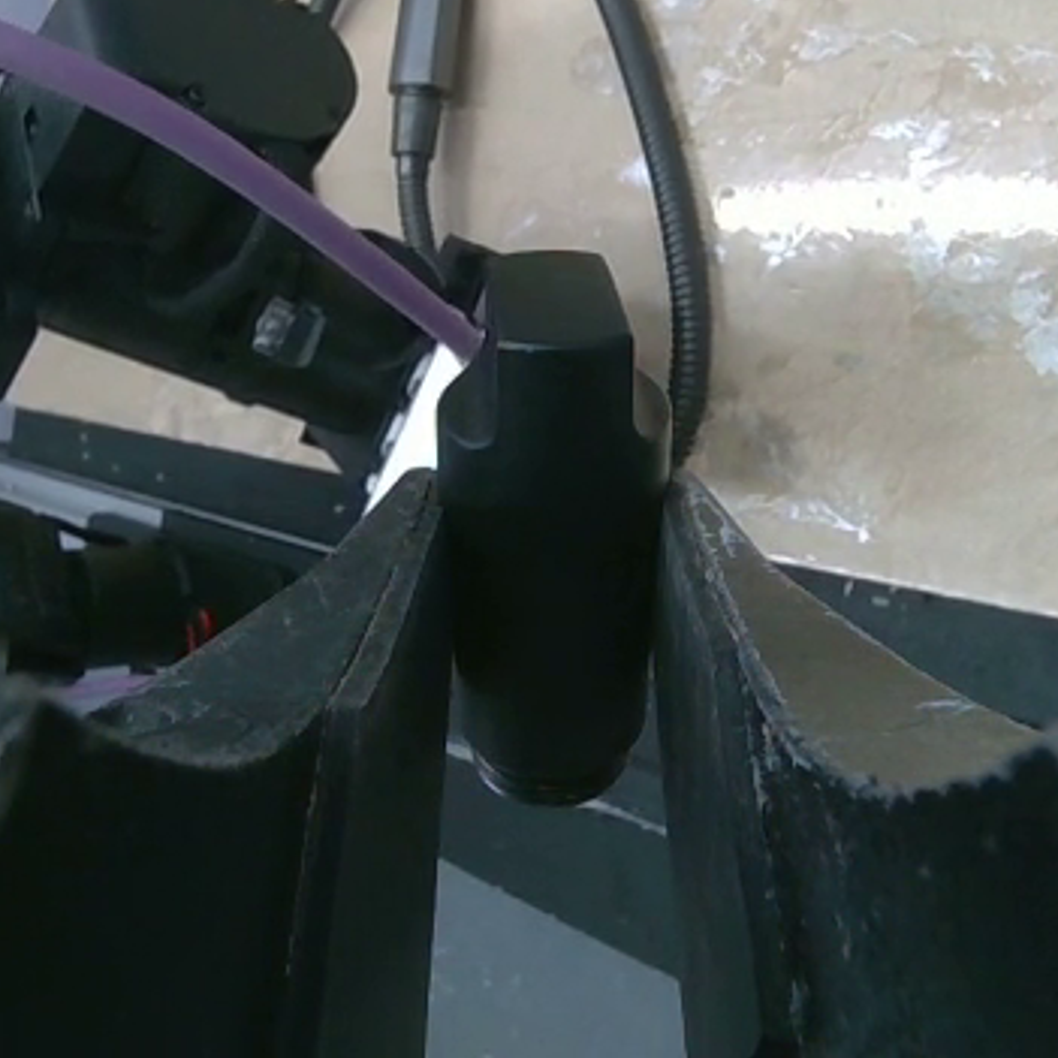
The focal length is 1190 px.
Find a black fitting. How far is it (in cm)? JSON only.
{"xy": [553, 429], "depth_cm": 11.7}
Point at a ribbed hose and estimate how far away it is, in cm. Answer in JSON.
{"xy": [679, 218], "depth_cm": 43.9}
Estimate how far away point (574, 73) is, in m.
0.49
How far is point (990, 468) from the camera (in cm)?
36.6
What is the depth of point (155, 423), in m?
0.69
